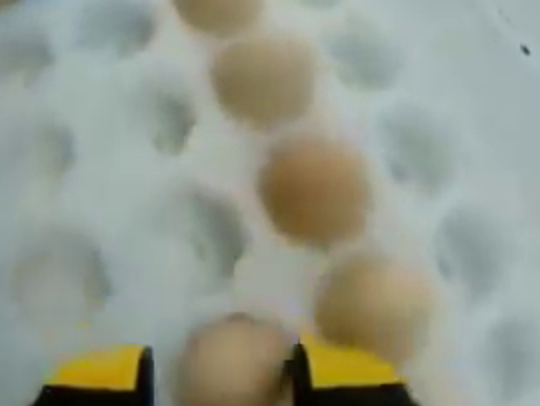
1. If objects were handed over in order from the top of the image to the bottom, which of the tan egg located at x=313, y=185 or the brown egg located at x=371, y=305 would be handed over first?
The tan egg.
2. Rotating the picture 90 degrees counterclockwise, which would sit farther right, the brown egg located at x=371, y=305 or the tan egg located at x=313, y=185?
The brown egg.
3. Imagine wiping the image blank with a sideways stroke beginning at the left border. Does the brown egg located at x=371, y=305 vanish ahead of the centre point?
No.
